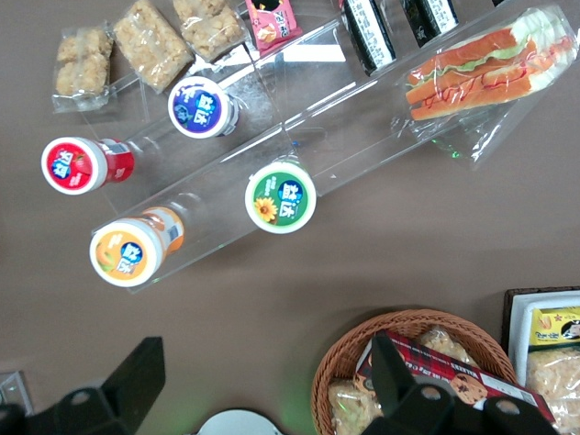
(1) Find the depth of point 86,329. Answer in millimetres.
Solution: 559 millimetres.
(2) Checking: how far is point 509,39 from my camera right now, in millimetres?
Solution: 225 millimetres.
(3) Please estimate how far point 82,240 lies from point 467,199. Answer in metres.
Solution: 0.568 metres.
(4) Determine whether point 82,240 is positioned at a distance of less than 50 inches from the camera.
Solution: Yep.
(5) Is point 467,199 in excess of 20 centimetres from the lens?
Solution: Yep.
